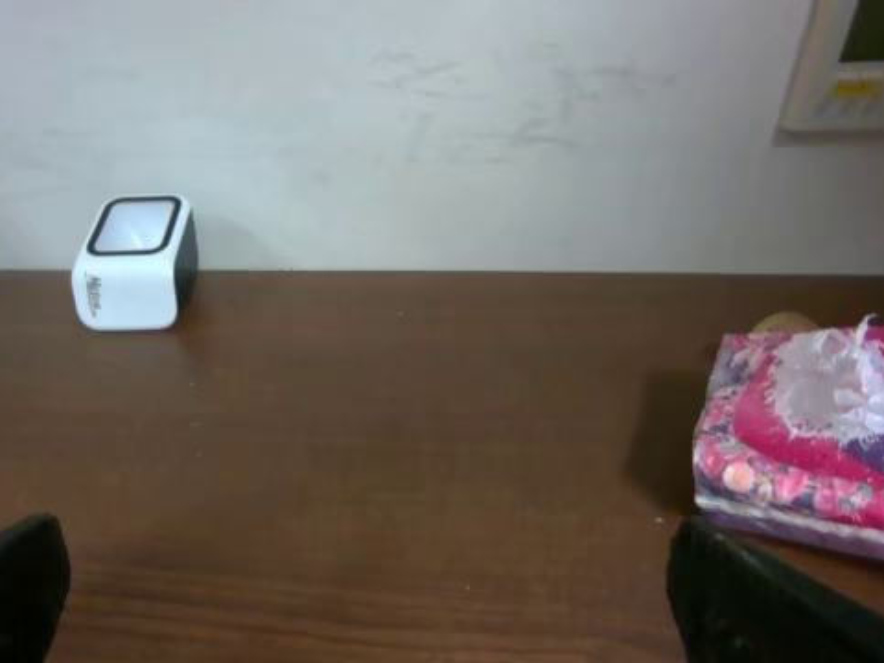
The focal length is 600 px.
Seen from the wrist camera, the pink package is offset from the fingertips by 220 millimetres to the right.
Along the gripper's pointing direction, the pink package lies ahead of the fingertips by 166 millimetres.
